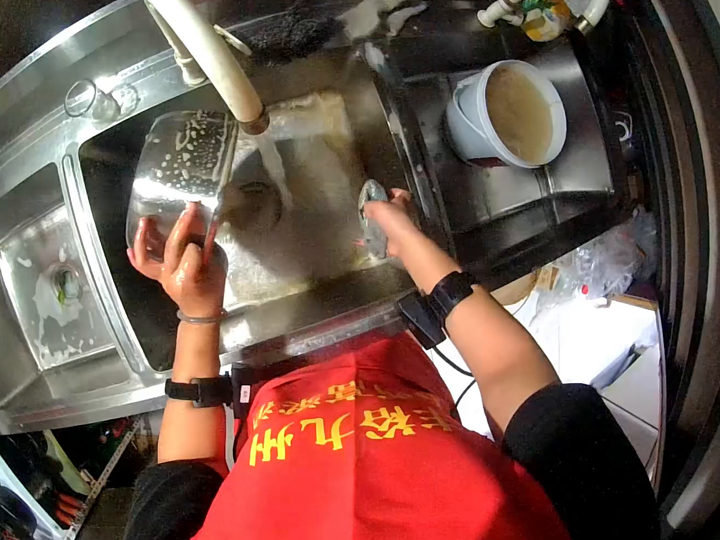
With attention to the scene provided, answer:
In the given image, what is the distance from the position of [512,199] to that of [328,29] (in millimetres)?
666

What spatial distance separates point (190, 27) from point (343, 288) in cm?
65.0

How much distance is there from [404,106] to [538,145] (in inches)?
15.47

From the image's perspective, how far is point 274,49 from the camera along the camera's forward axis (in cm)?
41.2

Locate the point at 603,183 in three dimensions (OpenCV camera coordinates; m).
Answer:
(0.863, -0.284, 0.921)

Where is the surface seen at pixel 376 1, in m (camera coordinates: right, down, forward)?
(0.037, -0.432, 0.417)

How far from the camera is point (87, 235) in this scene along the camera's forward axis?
1.345 feet

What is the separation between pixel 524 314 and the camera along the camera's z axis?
165.5 cm

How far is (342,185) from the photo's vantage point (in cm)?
74.4

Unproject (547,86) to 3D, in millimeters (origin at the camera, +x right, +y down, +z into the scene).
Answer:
(477, -440, 646)

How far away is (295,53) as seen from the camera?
42.5 centimetres

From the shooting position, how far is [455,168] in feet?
2.693

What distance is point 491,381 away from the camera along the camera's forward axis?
0.344 meters

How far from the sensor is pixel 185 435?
30.8cm

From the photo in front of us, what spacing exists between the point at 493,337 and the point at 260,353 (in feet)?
1.149

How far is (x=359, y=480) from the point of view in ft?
0.688
